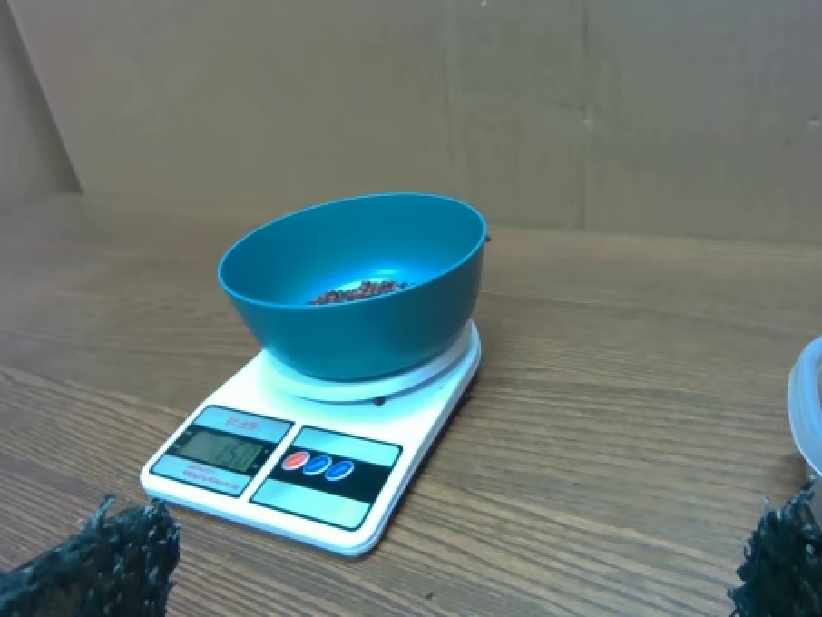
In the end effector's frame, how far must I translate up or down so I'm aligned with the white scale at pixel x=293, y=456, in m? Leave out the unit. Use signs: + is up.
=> -0.136
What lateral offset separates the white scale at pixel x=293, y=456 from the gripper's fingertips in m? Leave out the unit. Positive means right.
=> -0.100
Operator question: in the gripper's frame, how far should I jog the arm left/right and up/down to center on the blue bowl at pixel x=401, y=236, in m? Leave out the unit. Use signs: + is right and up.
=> (-0.052, -0.055)
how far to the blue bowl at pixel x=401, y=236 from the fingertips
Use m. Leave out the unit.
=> 0.372
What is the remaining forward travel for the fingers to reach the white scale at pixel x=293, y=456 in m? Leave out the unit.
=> 0.200
